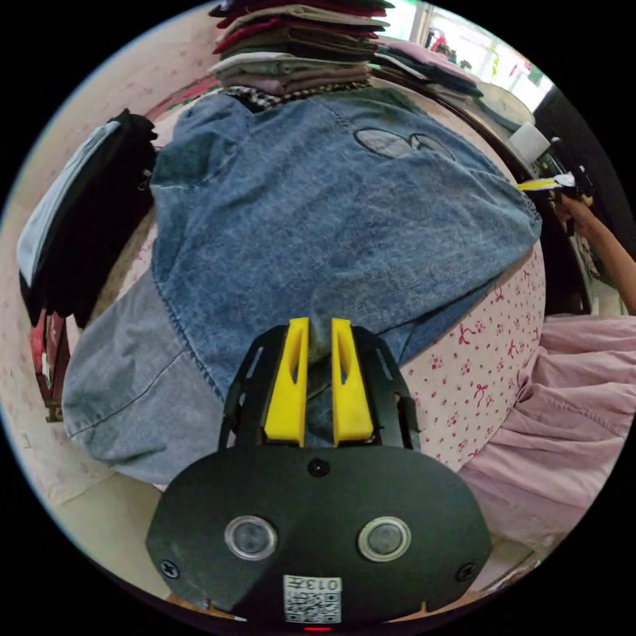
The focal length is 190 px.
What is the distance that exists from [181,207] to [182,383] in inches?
10.09

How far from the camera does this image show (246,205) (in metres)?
0.218

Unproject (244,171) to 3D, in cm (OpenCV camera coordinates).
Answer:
(-12.0, -23.6, 22.1)

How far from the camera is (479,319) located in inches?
8.54

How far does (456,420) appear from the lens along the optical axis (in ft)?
0.672

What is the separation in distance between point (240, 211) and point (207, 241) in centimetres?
6.1

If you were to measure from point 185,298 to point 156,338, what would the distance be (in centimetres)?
7.5

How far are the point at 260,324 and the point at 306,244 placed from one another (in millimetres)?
110

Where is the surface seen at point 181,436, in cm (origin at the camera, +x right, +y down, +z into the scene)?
(-19.5, 16.0, 18.9)

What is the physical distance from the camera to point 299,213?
0.710ft

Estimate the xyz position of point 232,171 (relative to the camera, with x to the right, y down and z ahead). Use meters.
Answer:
(-0.142, -0.243, 0.222)

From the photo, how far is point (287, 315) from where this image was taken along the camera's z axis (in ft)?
0.674

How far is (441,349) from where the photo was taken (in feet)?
0.700

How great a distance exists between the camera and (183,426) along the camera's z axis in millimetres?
191

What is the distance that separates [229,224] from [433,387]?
0.348 metres

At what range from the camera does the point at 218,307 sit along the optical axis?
206 mm

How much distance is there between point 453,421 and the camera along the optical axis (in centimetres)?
20.5

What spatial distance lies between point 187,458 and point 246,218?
0.336 metres
